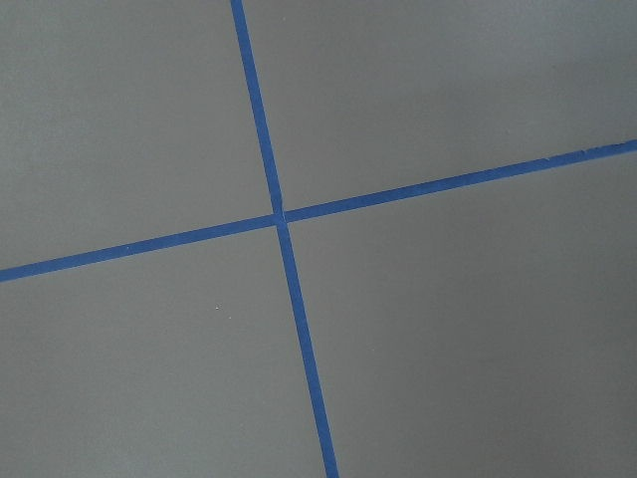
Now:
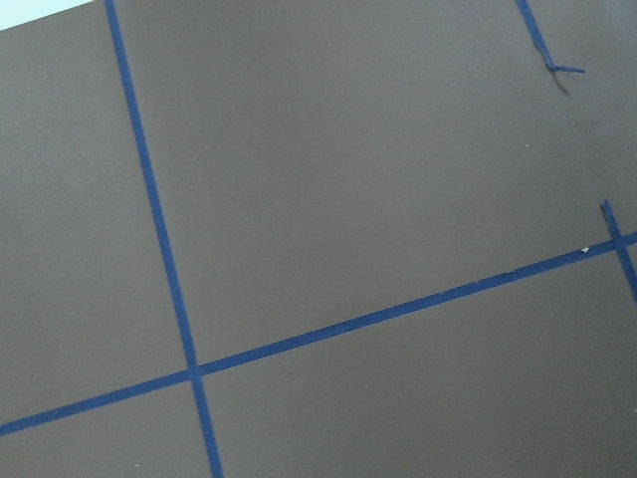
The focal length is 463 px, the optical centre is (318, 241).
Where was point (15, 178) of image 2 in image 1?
out of view
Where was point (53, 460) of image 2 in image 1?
[123, 296]
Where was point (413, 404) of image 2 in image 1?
[507, 269]
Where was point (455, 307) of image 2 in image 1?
[561, 174]
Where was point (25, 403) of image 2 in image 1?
[93, 236]
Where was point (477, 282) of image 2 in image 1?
[586, 150]
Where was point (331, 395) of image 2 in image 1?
[423, 253]
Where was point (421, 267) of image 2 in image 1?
[530, 129]
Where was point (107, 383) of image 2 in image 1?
[185, 222]
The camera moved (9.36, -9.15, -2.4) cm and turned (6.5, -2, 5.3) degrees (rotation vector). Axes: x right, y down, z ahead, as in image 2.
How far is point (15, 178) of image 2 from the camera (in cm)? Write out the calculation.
Same point in image 1: out of view, so can't triangulate
Depth ~ 45.6 cm
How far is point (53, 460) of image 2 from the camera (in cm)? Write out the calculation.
Same point in image 1: (123, 296)
Lens distortion: small
Corrected for the turn = (123, 296) rotated by (-6.5, 2, -5.3) degrees = (146, 366)
Parallax in y = 366 - 460 = -94 px
Pixels from centre = 366 - 241 = 125 px
Depth = (focal length * move down - pixels from centre * move ahead) / parallax = (463 * (-9.15) - 125 * (-2.4)) / (-94) = (-4236.45 - (-300)) / (-94) = -3936.45 / (-94) = 41.9 cm
